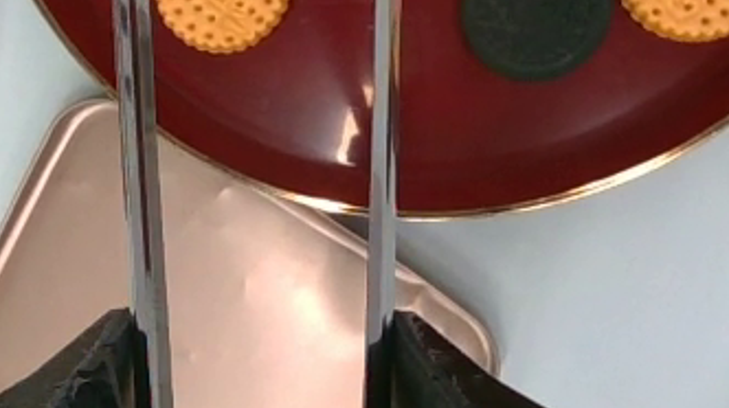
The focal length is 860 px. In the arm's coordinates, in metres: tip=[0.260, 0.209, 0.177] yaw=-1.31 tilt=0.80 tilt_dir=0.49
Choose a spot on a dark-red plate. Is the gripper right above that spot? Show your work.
Dark-red plate: pixel (545, 115)
Going straight down, the gripper lands at: (372, 224)
Gap right in the image ≈ 0.056 m
Gap up in the image ≈ 0.037 m
Image right, in the arm's axes = (cos(yaw), sin(yaw)) = (cos(-1.31), sin(-1.31)) = (0.258, -0.966)
Image up, in the arm's axes = (-sin(yaw), cos(yaw)) = (0.966, 0.258)
Move = gap right × image right + gap up × image up = 0.056 × (0.258, -0.966) + 0.037 × (0.966, 0.258) = (0.050, -0.045) m
New position = tip + move = (0.260, 0.209) + (0.050, -0.045) = (0.310, 0.164) m
Distance to move = √(0.050² + (-0.045)²) = 0.067 m
Lined up (within 0.02 m)? 0.067 ≥ 0.02, so no
